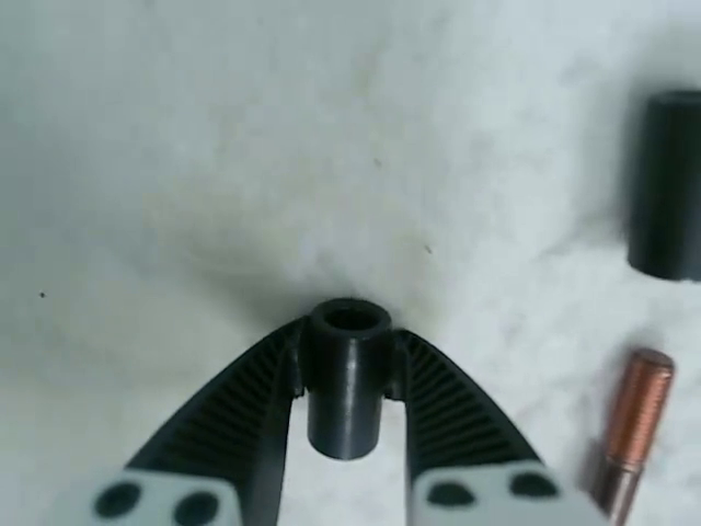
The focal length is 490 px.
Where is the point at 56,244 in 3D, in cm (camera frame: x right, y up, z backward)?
(-6.6, 0.4, -10.8)

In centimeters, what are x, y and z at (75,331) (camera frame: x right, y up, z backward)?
(-6.8, -1.6, -11.8)

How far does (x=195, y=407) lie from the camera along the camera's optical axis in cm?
9.7

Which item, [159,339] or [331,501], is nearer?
[159,339]

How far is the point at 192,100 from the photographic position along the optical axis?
96 millimetres

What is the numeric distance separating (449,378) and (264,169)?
58 mm

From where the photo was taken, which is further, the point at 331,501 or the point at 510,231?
the point at 331,501

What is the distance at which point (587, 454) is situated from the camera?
0.430ft

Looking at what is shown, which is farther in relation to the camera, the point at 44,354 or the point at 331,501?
the point at 331,501

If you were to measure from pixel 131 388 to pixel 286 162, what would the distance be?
72 mm

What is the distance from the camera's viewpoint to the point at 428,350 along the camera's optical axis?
110 mm

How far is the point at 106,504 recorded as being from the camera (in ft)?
0.24

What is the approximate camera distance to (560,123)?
0.10 metres

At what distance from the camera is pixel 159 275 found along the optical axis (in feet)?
0.37

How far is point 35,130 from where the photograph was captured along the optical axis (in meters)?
0.10

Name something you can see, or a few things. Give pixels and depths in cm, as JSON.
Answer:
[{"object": "black sleeve", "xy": [347, 382], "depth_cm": 11.1}, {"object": "copper bolt", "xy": [631, 433], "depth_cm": 12.0}]
